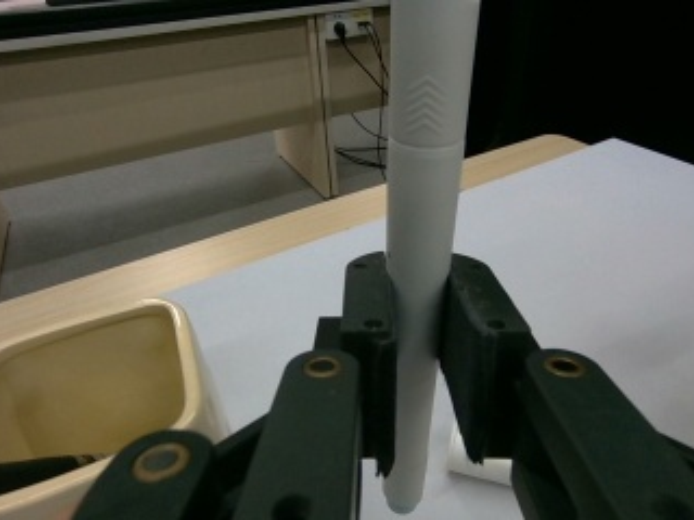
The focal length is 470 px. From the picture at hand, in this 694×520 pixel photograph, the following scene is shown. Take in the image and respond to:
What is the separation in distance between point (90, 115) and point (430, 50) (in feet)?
5.32

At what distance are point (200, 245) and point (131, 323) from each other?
0.965ft

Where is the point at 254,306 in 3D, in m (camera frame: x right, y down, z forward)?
(-0.073, 0.037, 0.380)

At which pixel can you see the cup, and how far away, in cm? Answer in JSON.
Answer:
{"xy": [79, 399], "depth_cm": 22.3}

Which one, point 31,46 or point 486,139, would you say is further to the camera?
point 486,139

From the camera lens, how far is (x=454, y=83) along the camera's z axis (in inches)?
2.89

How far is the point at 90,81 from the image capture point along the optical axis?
1.39 m

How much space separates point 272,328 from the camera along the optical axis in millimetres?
356

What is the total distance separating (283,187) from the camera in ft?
6.89

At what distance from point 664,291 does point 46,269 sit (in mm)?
1869

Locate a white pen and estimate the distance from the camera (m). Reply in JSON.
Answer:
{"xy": [421, 250], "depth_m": 0.090}

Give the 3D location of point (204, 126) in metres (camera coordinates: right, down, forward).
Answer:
(-0.470, -0.444, 1.595)

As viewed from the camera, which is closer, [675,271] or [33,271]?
[675,271]

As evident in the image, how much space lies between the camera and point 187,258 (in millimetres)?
484

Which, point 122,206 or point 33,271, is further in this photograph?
point 122,206

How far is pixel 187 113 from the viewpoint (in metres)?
1.55

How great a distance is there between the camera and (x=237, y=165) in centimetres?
231.9

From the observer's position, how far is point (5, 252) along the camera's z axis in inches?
71.54

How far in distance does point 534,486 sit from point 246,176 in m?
2.23
